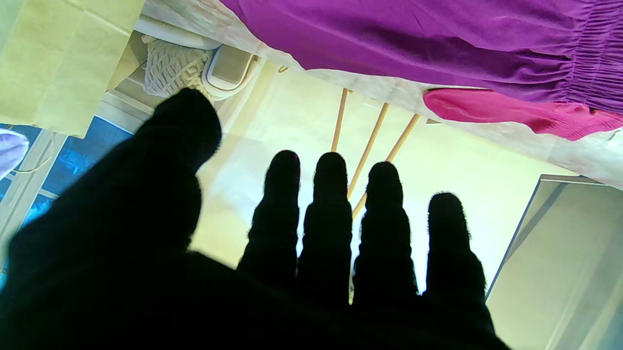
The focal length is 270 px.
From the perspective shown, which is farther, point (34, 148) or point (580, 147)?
point (34, 148)

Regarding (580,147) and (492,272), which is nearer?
(580,147)

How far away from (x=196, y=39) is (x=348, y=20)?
0.55 metres

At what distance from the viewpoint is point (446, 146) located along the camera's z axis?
49.9 cm

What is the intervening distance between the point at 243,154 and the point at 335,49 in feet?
1.25

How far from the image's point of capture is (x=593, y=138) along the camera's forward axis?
0.944 feet

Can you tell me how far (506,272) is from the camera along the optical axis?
45.5 cm

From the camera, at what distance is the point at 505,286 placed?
1.491 ft

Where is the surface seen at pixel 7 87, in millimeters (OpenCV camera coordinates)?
(-336, -96, 288)

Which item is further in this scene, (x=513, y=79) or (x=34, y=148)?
(x=34, y=148)

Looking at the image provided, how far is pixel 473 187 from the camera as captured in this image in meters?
0.48

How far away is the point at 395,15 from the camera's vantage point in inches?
8.86

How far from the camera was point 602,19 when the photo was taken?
145mm

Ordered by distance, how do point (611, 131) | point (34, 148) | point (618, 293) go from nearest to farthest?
point (611, 131), point (618, 293), point (34, 148)

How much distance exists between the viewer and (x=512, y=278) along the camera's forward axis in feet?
1.48

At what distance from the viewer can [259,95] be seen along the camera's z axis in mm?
653

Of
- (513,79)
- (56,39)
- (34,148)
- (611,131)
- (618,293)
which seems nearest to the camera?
(513,79)

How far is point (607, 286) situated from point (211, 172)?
0.74 metres

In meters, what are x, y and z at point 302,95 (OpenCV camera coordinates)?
(-0.020, -0.183, 0.616)

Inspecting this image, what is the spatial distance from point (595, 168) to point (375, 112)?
1.144 ft

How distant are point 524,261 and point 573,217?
103mm

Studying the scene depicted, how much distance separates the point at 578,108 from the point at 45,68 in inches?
22.51

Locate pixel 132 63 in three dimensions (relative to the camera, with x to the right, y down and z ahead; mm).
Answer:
(-449, -280, 662)
